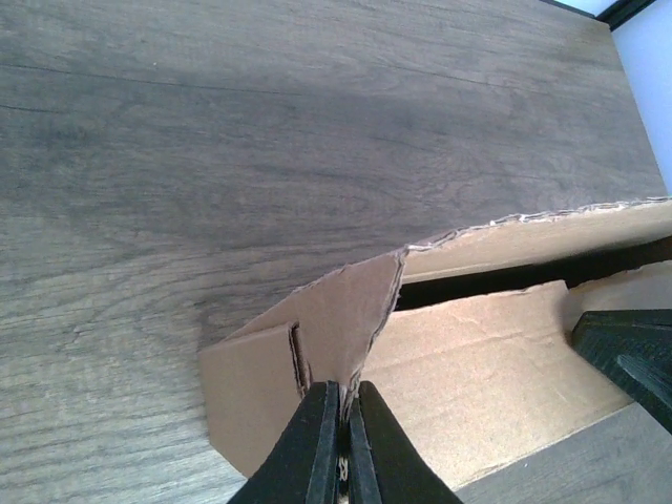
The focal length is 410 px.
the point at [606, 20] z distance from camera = 28 in
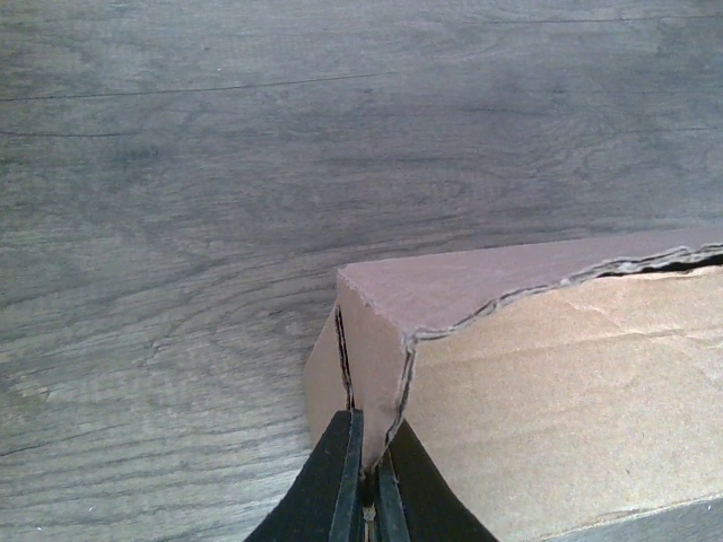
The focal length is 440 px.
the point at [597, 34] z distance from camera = 16 in
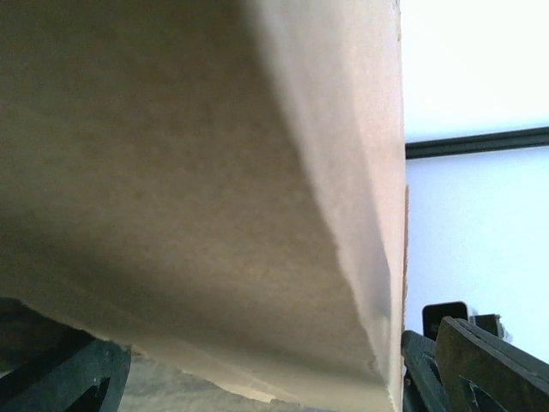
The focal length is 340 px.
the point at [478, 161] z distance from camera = 29 in
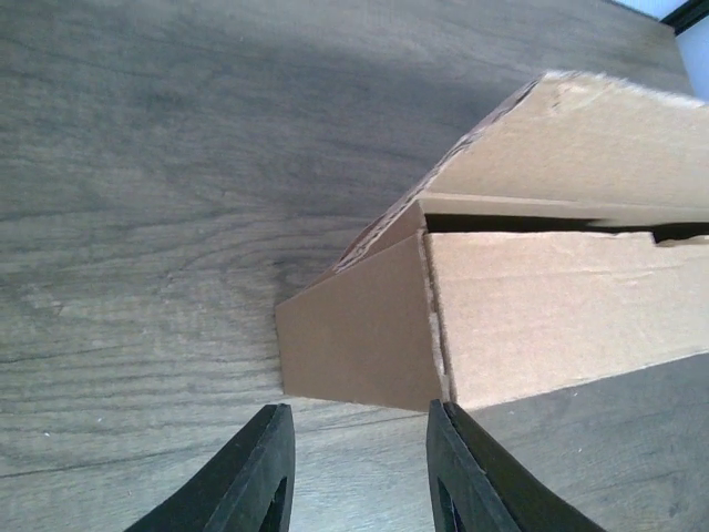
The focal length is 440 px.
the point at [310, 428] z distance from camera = 12 in
